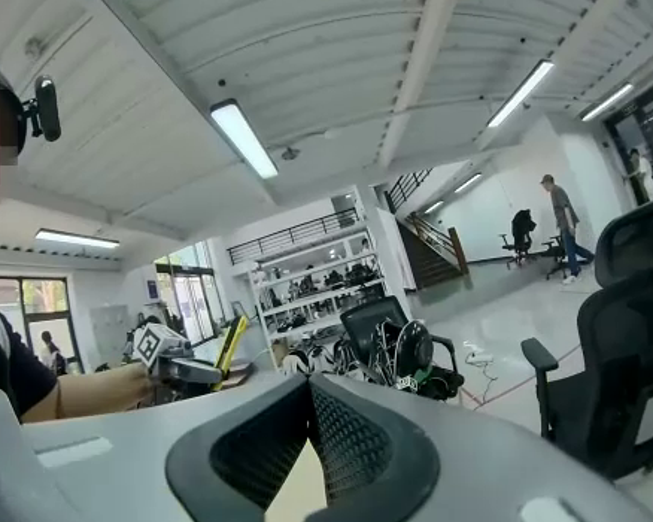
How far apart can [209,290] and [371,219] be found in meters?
3.88

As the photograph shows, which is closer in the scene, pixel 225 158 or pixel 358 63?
pixel 358 63

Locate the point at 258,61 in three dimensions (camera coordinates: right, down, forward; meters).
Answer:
(-0.476, -1.498, 1.313)

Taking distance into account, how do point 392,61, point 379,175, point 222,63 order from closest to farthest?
point 222,63 < point 392,61 < point 379,175

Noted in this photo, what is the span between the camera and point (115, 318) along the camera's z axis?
3086 millimetres

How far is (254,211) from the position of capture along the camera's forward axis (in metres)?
3.78

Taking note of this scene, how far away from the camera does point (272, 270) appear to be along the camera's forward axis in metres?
3.52

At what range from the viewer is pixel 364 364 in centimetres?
135.0

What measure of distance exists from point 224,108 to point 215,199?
6.782 ft

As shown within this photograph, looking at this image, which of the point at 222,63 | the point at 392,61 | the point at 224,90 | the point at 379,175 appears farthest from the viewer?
the point at 379,175

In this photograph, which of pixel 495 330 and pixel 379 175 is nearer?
pixel 495 330

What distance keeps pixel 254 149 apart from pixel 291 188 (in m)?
1.91

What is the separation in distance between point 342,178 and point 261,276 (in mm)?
2121

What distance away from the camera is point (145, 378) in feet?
1.04

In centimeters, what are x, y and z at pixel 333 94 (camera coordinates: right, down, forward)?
(9.1, -162.4, 191.7)

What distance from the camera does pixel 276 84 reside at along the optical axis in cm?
158.6

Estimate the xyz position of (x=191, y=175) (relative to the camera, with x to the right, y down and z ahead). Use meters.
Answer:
(-1.591, -1.036, 2.310)

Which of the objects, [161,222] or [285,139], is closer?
[285,139]

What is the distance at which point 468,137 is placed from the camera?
3.50 meters

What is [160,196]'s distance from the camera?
2.42 metres

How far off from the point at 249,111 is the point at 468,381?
10.214 ft

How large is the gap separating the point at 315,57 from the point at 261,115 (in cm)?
74.5

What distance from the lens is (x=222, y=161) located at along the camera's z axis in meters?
2.32
